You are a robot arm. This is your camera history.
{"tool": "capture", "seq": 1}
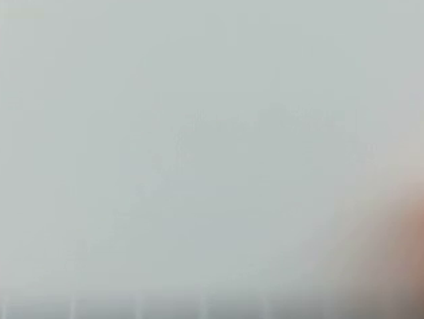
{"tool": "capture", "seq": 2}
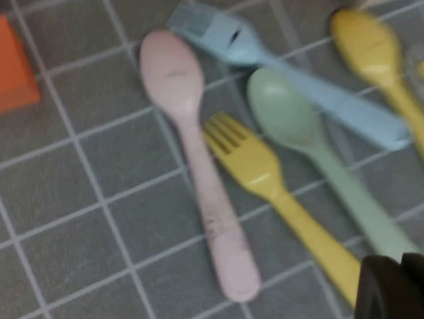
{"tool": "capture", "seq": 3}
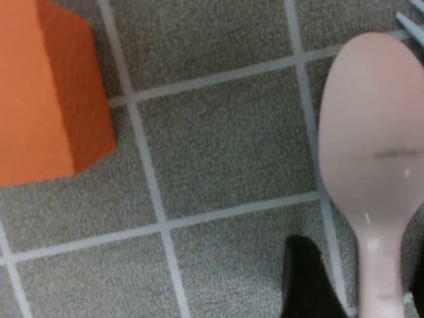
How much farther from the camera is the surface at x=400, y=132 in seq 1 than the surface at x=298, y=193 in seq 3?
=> 507 millimetres
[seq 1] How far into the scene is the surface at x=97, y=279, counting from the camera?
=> 662 millimetres
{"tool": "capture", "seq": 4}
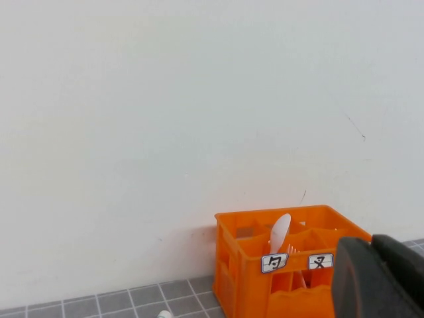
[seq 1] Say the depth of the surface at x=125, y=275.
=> 664 millimetres
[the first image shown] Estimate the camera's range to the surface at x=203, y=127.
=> 622 millimetres
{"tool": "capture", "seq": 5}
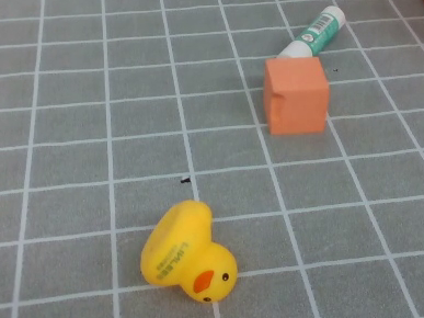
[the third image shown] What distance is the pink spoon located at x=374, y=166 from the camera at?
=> 118 millimetres
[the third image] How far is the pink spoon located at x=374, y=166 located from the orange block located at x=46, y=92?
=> 90 millimetres
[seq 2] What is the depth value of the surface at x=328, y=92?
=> 294 millimetres
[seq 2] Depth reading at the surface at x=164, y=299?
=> 262 millimetres
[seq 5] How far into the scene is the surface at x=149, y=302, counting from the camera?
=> 346 millimetres
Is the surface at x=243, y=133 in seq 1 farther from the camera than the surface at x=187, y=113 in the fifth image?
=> yes
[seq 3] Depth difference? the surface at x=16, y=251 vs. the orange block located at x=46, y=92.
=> 47 millimetres
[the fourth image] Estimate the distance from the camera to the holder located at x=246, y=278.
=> 526 millimetres
